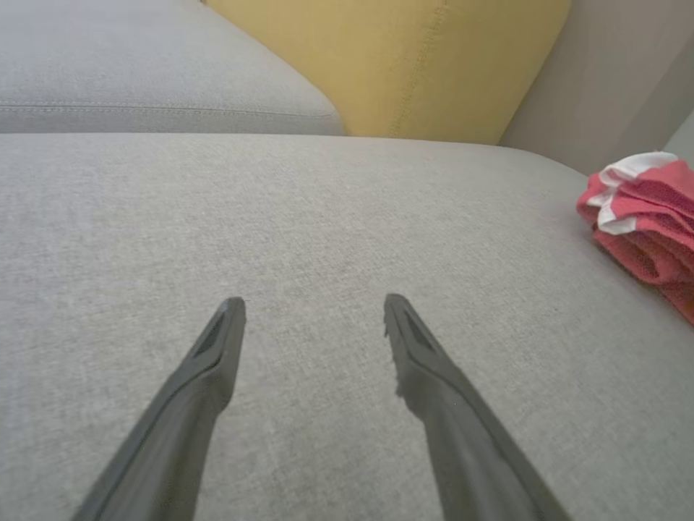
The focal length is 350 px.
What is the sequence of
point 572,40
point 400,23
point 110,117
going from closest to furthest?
1. point 110,117
2. point 400,23
3. point 572,40

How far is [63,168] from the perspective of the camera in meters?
0.20

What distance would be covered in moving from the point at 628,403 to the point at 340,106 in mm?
611

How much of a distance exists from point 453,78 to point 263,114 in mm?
293

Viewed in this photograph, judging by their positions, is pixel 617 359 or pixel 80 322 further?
pixel 617 359

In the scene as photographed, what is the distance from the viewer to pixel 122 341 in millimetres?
125

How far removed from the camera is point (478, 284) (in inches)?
8.64

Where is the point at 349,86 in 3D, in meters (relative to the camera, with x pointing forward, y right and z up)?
(0.635, 0.003, 0.306)

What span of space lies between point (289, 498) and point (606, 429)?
155 mm

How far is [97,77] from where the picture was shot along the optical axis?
1.292 feet

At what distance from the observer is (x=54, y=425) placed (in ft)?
0.32

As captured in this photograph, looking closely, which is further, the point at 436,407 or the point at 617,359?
the point at 617,359

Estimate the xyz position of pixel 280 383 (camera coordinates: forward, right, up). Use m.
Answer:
(0.133, -0.026, -0.048)

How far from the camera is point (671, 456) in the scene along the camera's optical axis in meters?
0.17

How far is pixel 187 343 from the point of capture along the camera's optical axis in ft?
0.43

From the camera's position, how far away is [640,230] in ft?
0.85

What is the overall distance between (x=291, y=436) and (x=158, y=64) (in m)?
0.52

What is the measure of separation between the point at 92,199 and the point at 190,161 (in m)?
0.08

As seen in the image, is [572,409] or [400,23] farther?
[400,23]

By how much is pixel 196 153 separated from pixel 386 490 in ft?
0.82

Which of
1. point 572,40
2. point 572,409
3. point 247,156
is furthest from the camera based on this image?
point 572,40

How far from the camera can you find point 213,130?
0.46m

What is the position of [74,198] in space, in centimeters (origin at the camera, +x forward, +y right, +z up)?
(17.9, -14.9, 3.4)
